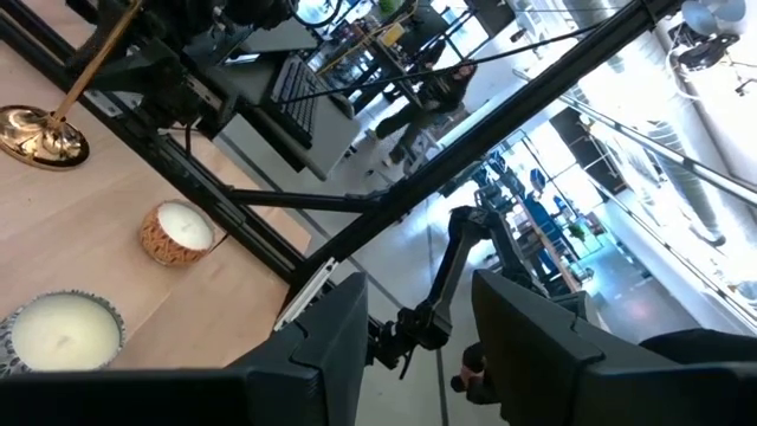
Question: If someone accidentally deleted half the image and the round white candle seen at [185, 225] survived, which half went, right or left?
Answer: right

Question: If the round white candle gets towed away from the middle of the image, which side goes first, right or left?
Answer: left

